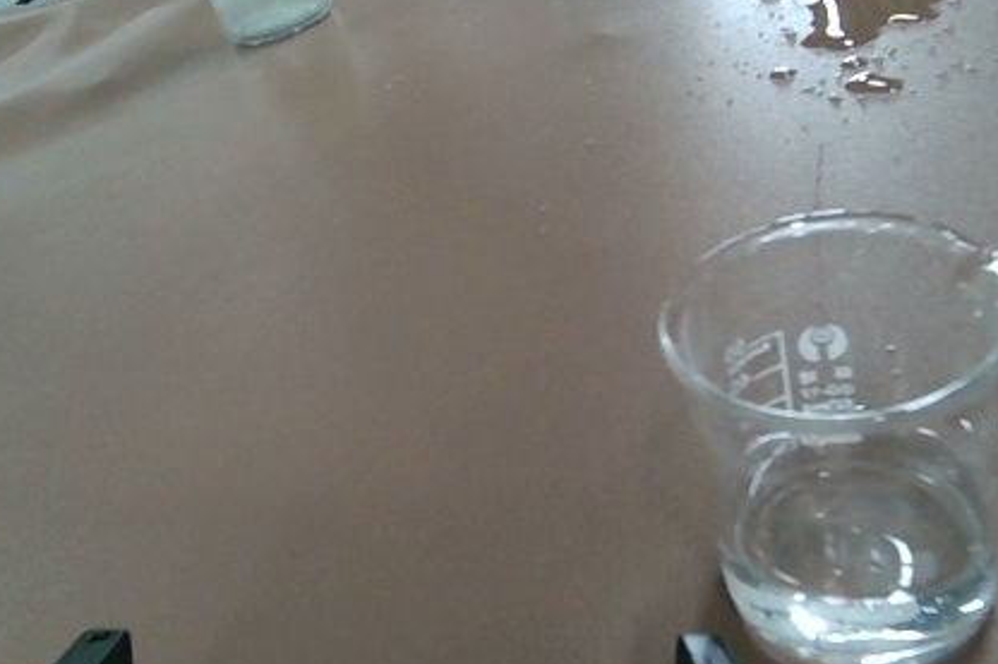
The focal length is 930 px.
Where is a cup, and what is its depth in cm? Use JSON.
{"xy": [838, 343], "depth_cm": 21.0}
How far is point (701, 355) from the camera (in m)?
0.219
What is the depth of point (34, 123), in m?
0.566
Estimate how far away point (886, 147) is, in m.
0.275
